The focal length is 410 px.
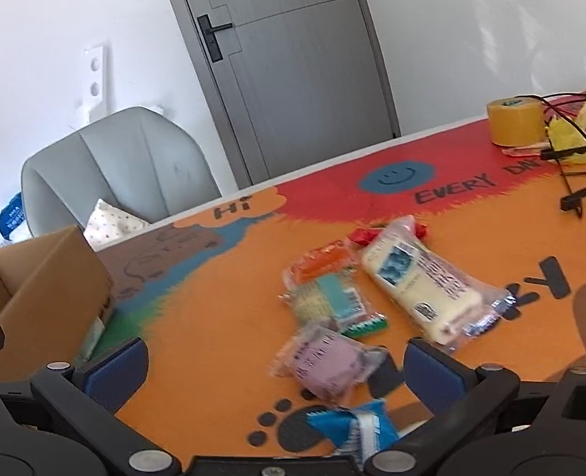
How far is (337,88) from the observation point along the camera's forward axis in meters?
1.919

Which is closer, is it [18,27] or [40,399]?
[40,399]

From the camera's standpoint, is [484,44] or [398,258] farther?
[484,44]

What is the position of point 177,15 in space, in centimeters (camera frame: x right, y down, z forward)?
(-51.4, -101.9, 164.4)

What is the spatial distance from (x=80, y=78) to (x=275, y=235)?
1.751 m

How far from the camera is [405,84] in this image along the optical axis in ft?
5.680

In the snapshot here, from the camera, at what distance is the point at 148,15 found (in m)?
1.623

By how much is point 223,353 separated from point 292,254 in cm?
13.4

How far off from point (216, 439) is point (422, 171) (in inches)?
15.15

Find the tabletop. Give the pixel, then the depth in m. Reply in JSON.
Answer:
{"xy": [206, 315], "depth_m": 0.354}

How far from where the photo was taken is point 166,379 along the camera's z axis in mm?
294

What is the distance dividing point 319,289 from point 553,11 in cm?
87.0

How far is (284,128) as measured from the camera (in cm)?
196.5

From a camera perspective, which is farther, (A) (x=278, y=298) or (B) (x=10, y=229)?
(B) (x=10, y=229)

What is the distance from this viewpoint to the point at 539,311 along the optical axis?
0.796 feet

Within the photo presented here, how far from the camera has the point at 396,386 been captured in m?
0.233

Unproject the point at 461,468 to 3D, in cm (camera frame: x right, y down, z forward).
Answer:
(2.6, 3.5, 5.2)

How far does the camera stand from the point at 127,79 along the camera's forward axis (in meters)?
1.730
